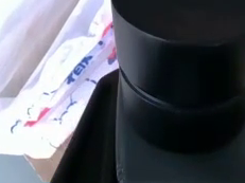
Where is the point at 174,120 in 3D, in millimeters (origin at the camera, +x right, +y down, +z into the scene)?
(11, 6, 74)

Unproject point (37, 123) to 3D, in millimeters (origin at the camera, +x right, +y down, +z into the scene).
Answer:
(-84, 32, 355)

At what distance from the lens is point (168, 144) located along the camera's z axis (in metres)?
0.081

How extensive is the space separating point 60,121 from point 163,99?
11.83 inches

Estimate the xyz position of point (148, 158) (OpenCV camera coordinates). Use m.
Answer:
(0.007, 0.016, 0.082)

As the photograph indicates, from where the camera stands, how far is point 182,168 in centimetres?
8.0

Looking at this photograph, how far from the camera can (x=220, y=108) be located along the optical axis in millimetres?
72

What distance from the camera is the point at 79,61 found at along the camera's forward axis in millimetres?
333

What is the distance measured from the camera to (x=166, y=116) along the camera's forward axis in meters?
0.074

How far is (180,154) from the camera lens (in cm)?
8.2

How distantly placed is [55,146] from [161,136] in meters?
0.312

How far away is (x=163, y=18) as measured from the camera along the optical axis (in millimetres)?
64

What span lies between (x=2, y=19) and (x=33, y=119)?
11.8cm

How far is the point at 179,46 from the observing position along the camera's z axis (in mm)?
61

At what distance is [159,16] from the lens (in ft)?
0.212
